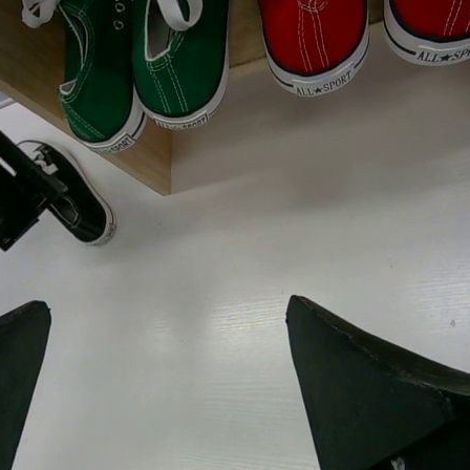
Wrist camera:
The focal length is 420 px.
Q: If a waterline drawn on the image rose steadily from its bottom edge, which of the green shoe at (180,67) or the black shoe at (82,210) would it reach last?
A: The green shoe.
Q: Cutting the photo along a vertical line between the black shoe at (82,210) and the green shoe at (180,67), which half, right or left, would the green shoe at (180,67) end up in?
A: Right.
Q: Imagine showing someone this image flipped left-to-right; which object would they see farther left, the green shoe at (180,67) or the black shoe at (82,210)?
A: The green shoe.
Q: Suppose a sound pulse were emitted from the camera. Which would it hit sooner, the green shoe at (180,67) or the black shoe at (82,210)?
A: The green shoe.
